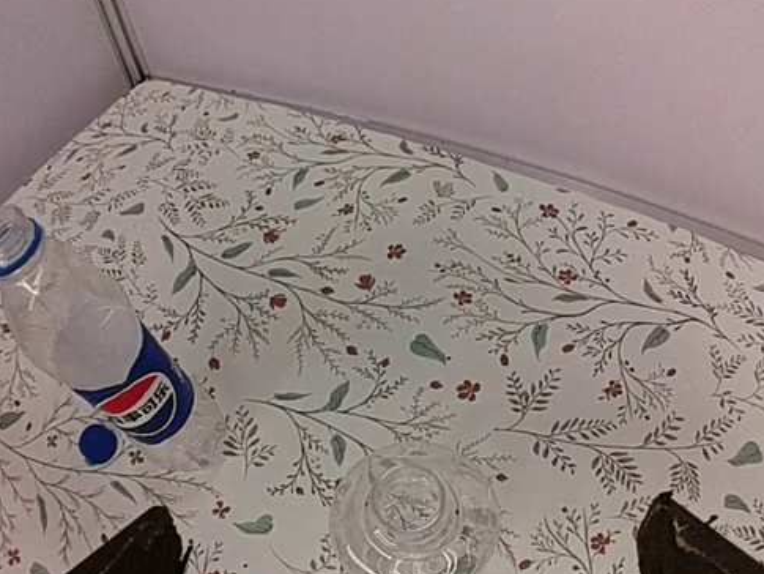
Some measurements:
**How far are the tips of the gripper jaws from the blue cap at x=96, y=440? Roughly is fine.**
around 36cm

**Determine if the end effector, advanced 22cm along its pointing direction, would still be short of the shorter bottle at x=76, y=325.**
nope

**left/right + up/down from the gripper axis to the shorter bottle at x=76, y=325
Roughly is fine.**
left: 15cm and down: 3cm

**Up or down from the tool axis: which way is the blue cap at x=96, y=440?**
down

